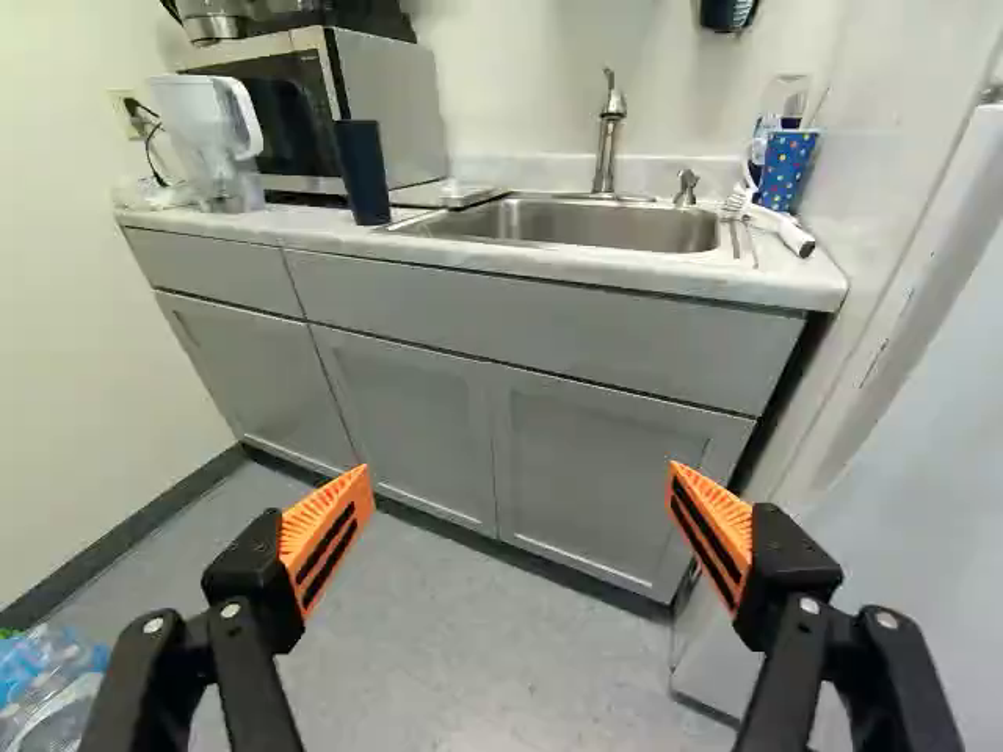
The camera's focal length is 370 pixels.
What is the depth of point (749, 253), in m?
0.51
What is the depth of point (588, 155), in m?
0.93
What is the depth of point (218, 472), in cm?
123.1
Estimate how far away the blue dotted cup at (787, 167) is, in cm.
67.7
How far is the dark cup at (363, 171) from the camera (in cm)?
64.5
